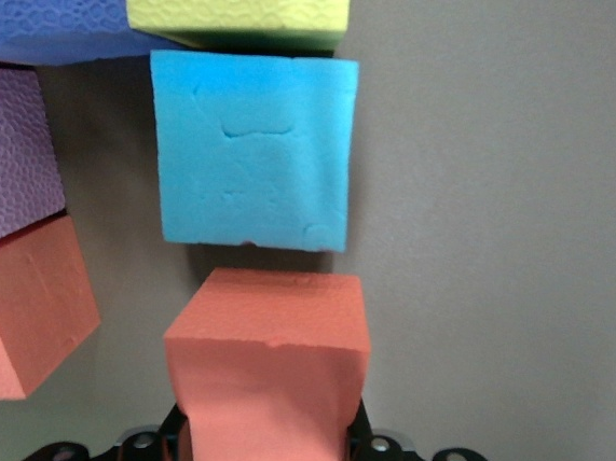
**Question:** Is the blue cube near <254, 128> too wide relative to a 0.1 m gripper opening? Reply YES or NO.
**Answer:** NO

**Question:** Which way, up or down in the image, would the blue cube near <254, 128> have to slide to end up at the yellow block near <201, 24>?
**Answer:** Up

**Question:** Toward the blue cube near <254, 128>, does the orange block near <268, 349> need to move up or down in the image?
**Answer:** Up

